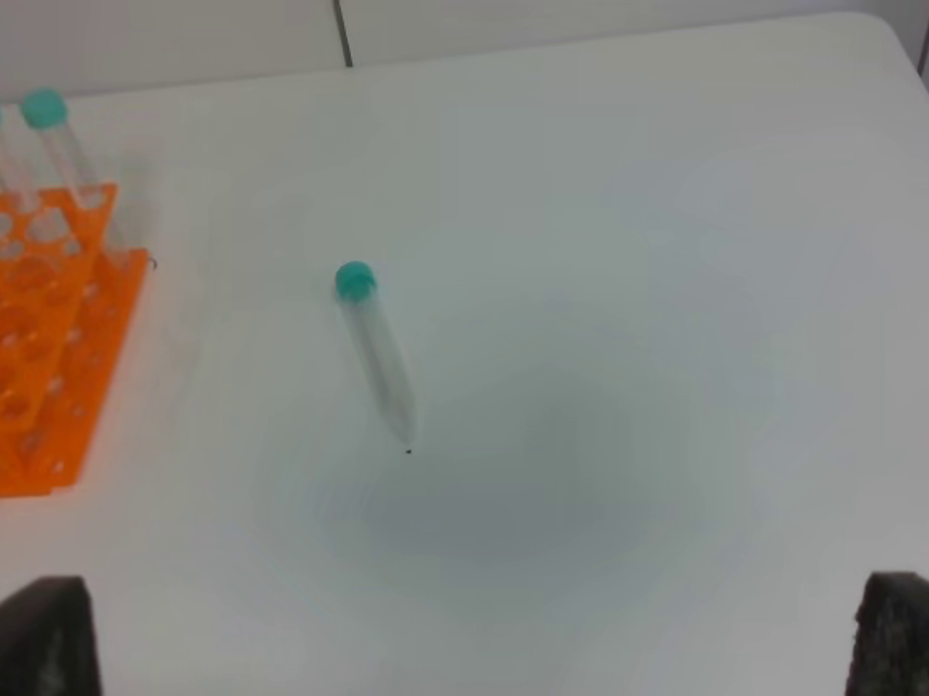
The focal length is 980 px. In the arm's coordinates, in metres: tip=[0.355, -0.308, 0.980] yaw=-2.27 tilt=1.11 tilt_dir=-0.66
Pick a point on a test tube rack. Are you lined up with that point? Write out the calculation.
Test tube rack: at (4, 359)
Where the gripper would land, going straight down: below the image
Offset right in the image ~ -0.225 m
Offset up in the image ~ 0.266 m
Image right, in the arm's axes = (cos(yaw), sin(yaw)) = (cos(-2.27), sin(-2.27)) = (-0.644, -0.765)
Image up, in the arm's axes = (-sin(yaw), cos(yaw)) = (0.765, -0.644)
Move = offset right * image right + offset up * image up = -0.225 * (-0.644, -0.765) + 0.266 * (0.765, -0.644) = (0.348, 0.001) m
Goal = tip + move = (0.355, -0.308) + (0.348, 0.001) = (0.703, -0.307) m
Length of the move = sqrt(0.348**2 + 0.001**2) = 0.348 m
Lined up (within 0.02 m)? 0.348 >= 0.02, so no
